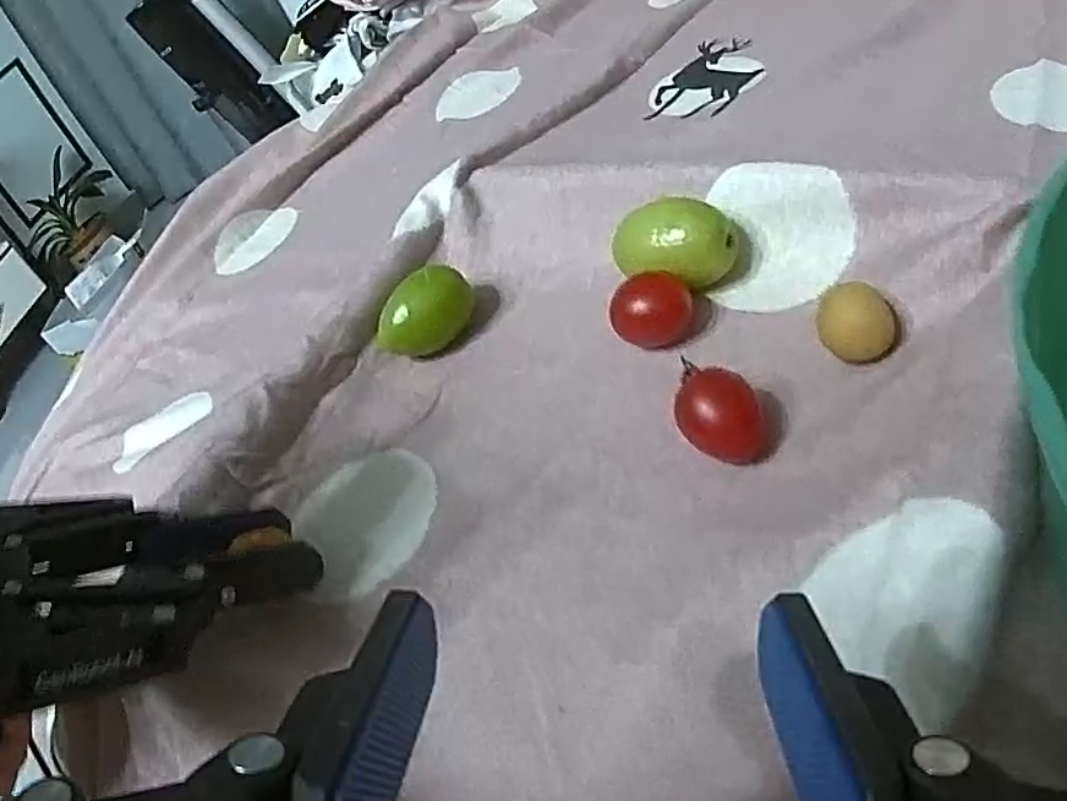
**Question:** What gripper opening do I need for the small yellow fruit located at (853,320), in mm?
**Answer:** 28 mm

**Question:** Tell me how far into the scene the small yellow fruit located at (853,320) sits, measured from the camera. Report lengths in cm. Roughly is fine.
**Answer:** 23 cm

